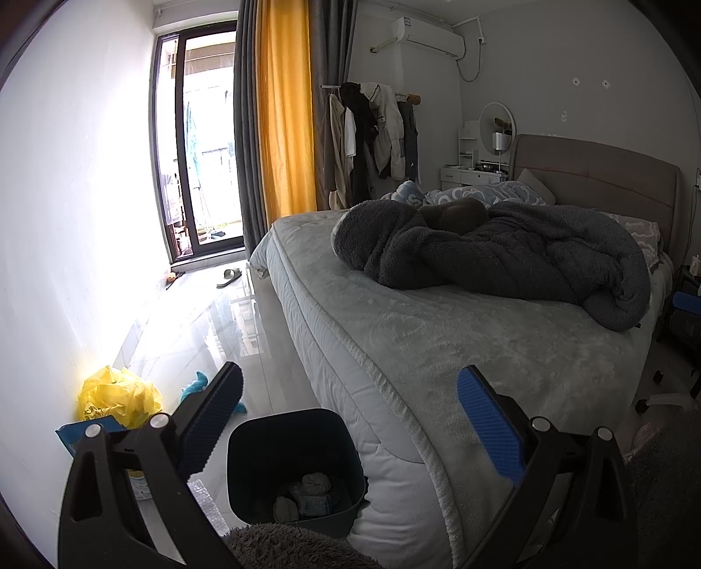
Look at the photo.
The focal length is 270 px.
How far off is the spot at (539, 122) from the spot at (208, 237), in cm?
approximately 312cm
For my depth test, please say which of the dark bin and the spot at (511, 97) is the farther object. Don't guess: give "can't see it" if it isn't shown.
the spot at (511, 97)
How far off is the bed at (438, 345) from whoever took this picture, in cm? Don't guess: give "can't see it" if it isn't shown.
approximately 36cm
